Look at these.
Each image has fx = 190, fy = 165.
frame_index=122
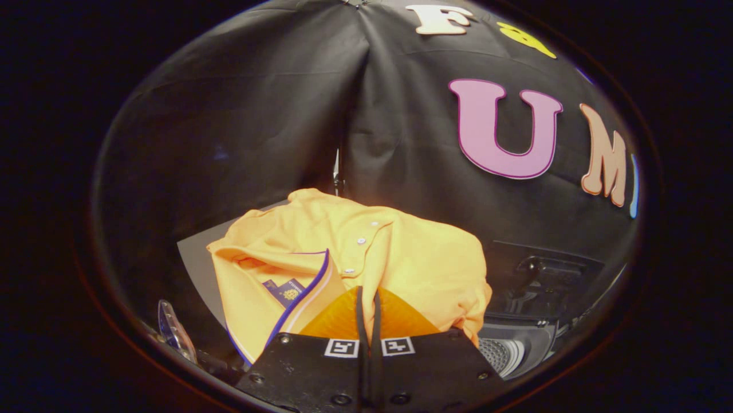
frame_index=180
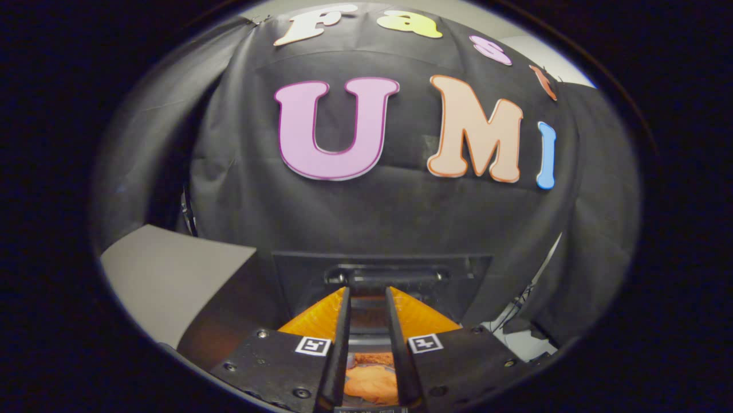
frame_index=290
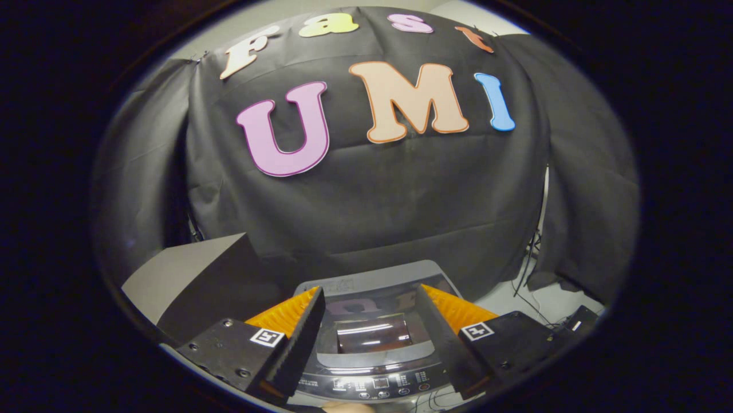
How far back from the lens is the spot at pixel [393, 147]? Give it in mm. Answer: 325
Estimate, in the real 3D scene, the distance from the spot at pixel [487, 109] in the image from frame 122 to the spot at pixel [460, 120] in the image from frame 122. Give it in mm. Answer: 89
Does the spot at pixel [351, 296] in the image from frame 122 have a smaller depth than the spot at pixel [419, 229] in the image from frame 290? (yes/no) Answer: Yes
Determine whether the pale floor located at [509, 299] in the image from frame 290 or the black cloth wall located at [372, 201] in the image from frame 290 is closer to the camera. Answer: black cloth wall
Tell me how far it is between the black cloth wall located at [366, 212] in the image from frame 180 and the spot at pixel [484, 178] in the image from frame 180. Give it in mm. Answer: 333
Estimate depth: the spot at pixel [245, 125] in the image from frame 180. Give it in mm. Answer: 386
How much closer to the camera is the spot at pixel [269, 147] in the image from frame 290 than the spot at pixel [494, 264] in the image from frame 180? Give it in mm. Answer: 232
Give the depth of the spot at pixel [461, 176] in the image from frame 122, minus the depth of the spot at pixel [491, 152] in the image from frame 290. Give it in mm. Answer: 124
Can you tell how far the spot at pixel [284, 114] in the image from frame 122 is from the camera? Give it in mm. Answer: 343
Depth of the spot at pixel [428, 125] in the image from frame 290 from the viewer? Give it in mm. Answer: 304
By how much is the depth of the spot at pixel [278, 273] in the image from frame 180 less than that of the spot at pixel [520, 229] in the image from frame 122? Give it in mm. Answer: 167
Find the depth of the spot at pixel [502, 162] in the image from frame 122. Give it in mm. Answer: 379
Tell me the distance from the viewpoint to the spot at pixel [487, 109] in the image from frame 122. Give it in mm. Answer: 336
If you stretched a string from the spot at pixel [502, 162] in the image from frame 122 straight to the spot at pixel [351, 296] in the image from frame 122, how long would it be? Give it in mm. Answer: 485
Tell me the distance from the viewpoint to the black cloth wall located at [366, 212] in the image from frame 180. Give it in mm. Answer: 469
